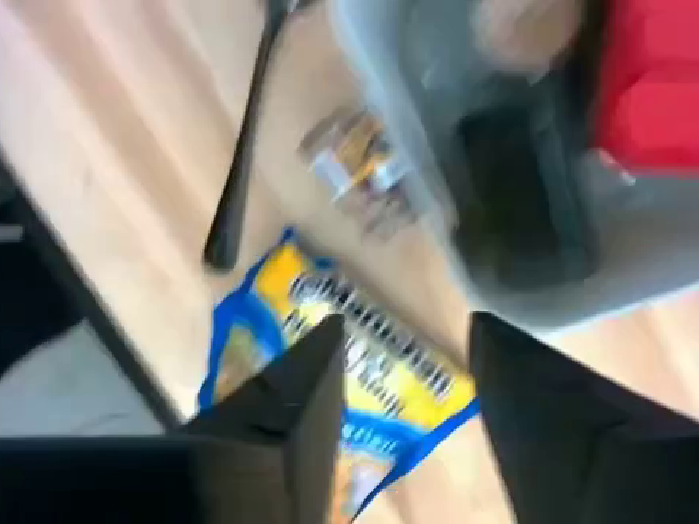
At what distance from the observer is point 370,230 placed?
239 millimetres

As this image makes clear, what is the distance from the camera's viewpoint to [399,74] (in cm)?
16.7

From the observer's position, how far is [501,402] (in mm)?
85

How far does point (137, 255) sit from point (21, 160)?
88mm

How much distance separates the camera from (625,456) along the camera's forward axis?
0.051m

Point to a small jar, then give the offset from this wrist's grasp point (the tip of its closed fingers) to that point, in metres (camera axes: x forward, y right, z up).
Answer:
(360, 168), offset (0.083, -0.011, 0.055)

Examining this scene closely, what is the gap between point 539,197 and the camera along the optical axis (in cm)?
13.3

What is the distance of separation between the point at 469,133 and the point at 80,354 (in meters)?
0.292

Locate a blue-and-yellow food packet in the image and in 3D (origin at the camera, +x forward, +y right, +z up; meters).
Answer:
[382, 377], at (0.218, 0.015, -0.053)

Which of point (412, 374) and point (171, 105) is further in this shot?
point (171, 105)

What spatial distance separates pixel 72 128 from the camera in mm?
267

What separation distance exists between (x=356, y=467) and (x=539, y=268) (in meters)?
0.132

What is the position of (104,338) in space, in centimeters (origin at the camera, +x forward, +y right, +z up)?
(30.5, -15.5, -4.8)

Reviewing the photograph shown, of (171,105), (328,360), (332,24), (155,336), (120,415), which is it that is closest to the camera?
(328,360)

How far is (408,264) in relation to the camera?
23.9 cm

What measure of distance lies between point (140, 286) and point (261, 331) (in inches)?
4.13

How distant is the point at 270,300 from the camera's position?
0.227 metres

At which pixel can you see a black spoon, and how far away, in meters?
(243, 146), 0.243 meters

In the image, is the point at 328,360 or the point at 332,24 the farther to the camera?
the point at 332,24

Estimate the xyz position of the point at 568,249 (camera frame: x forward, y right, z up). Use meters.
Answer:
(0.137, 0.065, 0.004)
